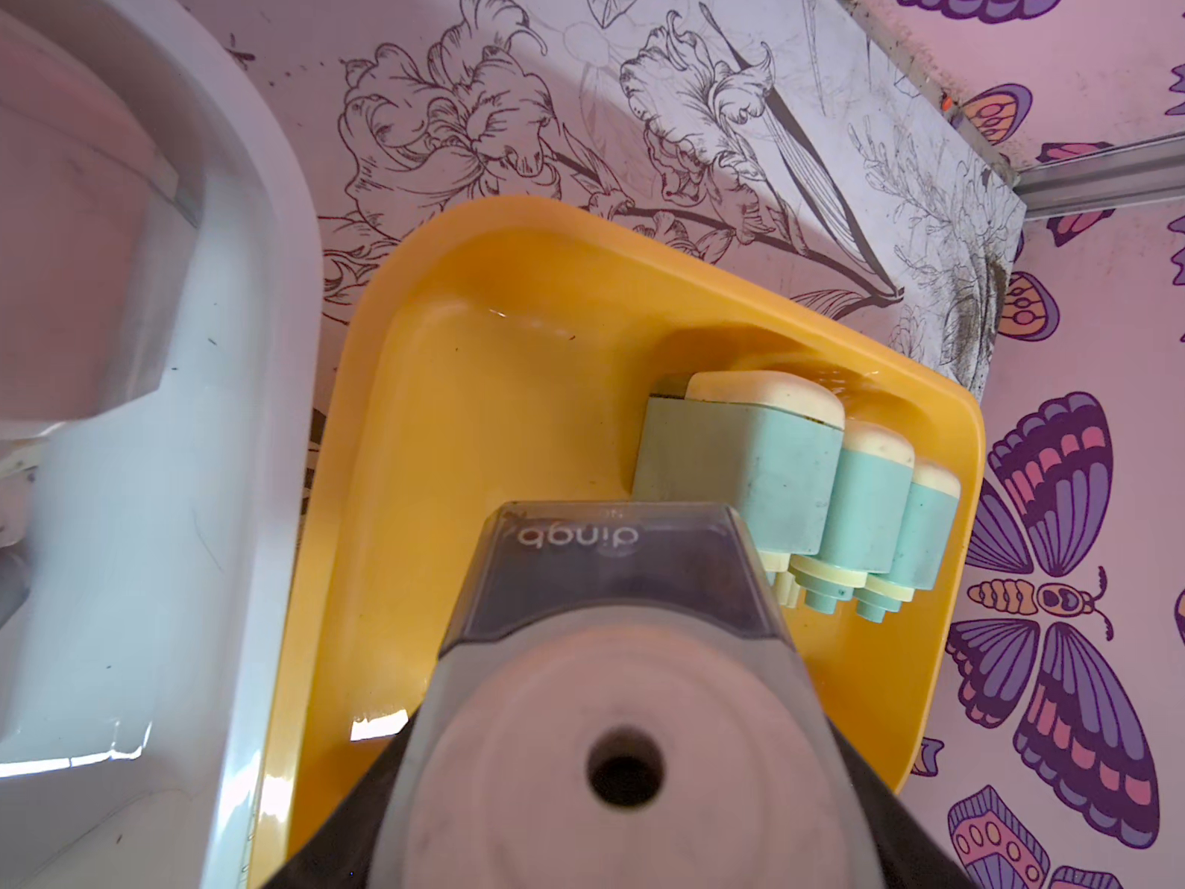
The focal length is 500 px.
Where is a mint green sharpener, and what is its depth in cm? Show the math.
Pixel: (932, 502)
Opposite edges: (878, 622), (949, 473)
Size in the image = sqrt((949 - 878)^2 + (622 - 473)^2) = 165 px
Real size: about 7.8 cm
Distance from the camera = focal length * real size / size in the image = 500 * 7.8 / 165 = 23.6 cm
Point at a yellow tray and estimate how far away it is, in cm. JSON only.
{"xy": [524, 318], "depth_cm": 20.0}
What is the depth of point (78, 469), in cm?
14.2
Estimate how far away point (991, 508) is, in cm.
47.0
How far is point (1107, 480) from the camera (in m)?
0.406
